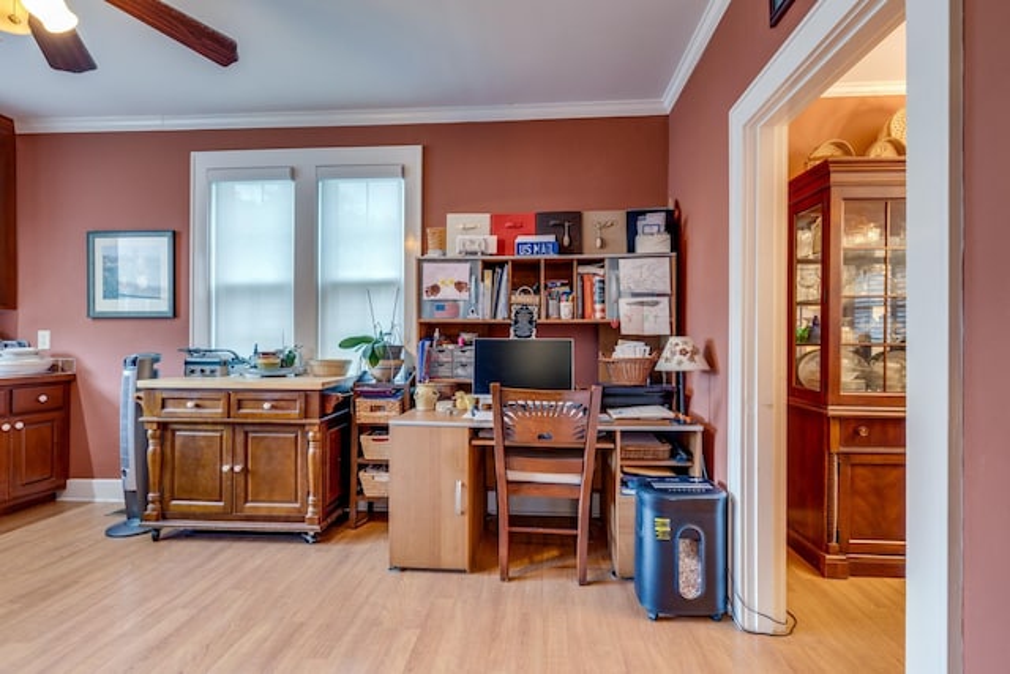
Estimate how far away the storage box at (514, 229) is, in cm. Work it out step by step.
Edge pixels: (490, 232), (535, 232)
Physical size ~ 28.7 cm
Size in the image = 535 - 490 = 45 px
Focal length ~ 500 px
Depth = focal length * physical size / size in the image = 500 * 28.7 / 45 = 318.9 cm
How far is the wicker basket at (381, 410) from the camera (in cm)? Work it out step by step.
Edge pixels: (354, 410), (402, 411)
Physical size ~ 28.9 cm
Size in the image = sqrt((402 - 354)**2 + (411 - 410)**2) = 48 px
Depth = focal length * physical size / size in the image = 500 * 28.9 / 48 = 301.0 cm
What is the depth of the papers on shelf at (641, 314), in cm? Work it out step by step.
Edge pixels: (618, 316), (671, 316)
Physical size ~ 30.0 cm
Size in the image = 671 - 618 = 53 px
Depth = focal length * physical size / size in the image = 500 * 30.0 / 53 = 283.0 cm
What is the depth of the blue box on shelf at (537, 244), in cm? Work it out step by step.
Edge pixels: (514, 245), (559, 245)
Physical size ~ 27.2 cm
Size in the image = 559 - 514 = 45 px
Depth = focal length * physical size / size in the image = 500 * 27.2 / 45 = 302.2 cm
